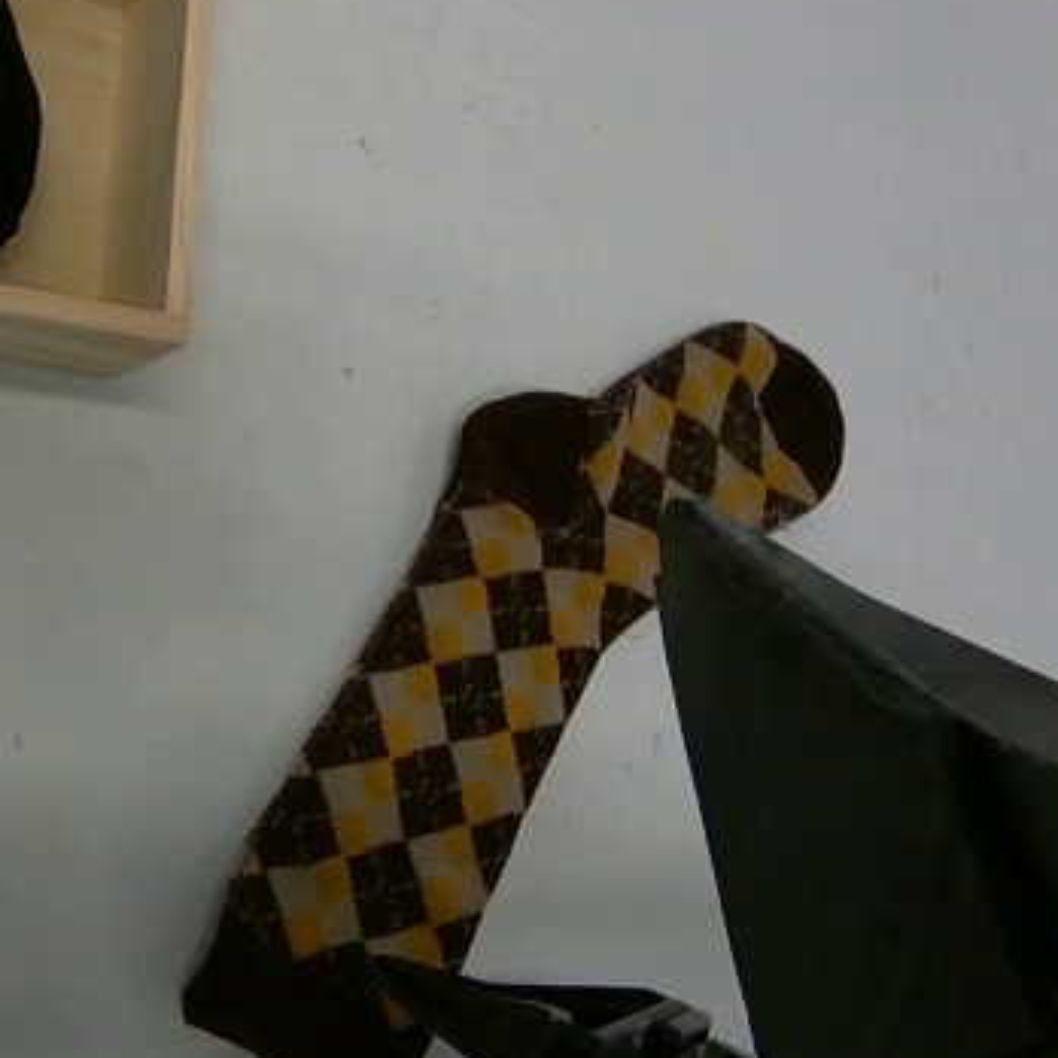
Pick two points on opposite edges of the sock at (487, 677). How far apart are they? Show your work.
Real size ≈ 29.2 cm
Edge pixels: (230, 1038), (741, 323)
Apparent size = √((741 - 230)² + (1038 - 323)²) = 879 px
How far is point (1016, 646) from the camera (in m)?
0.535
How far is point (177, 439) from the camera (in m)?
0.332
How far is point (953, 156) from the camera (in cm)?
57.7
